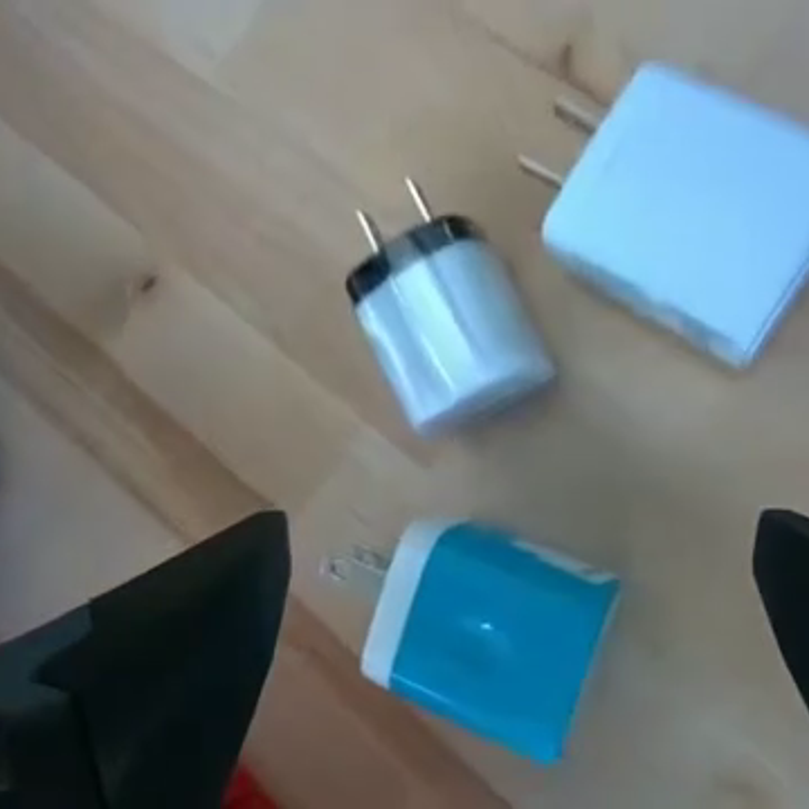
Reading the picture as a north-up map, is the silver round plug further north than the teal charger at (x=488, y=659)? Answer: Yes.
If the white charger at (x=706, y=207) is going to bump into the silver round plug by moving sideways, it has to move which way in the picture, left or right? Answer: Left.
Does moving the silver round plug rightward, as the camera sees it, eat into the gap between it and the white charger at (x=706, y=207)? Answer: Yes.
